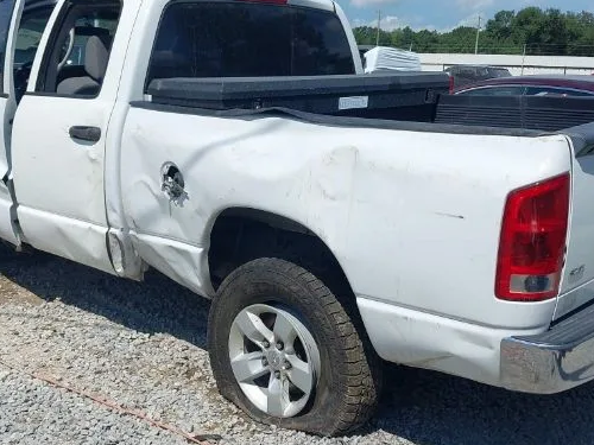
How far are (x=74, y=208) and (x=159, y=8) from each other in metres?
1.18

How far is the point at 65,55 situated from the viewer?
5.45m

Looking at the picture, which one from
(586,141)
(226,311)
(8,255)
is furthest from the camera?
(8,255)

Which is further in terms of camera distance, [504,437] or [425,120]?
[425,120]

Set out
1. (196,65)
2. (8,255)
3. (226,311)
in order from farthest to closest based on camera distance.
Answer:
(8,255), (196,65), (226,311)

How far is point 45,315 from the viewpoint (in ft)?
18.6

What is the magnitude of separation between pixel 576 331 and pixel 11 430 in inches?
98.8

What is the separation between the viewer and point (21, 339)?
17.1 ft

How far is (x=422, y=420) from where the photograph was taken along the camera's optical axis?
426 centimetres

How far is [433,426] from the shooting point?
421 cm

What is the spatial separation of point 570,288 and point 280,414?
145cm

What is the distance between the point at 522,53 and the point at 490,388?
32805 millimetres

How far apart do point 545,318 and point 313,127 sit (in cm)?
120

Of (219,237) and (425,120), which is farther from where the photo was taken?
(425,120)

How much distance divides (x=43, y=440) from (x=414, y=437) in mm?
1682

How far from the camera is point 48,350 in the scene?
5.04 meters

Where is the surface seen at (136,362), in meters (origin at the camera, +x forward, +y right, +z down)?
(4.88, -0.90, 0.78)

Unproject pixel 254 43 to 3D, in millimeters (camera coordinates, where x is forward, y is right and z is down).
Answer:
(5219, -252, -1070)

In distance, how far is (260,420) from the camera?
13.5ft

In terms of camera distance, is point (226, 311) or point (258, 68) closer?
point (226, 311)

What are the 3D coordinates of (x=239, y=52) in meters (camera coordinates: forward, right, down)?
(5.12, -0.34, -0.99)

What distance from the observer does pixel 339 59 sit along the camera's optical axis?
5769 mm

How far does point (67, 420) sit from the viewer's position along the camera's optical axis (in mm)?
4120
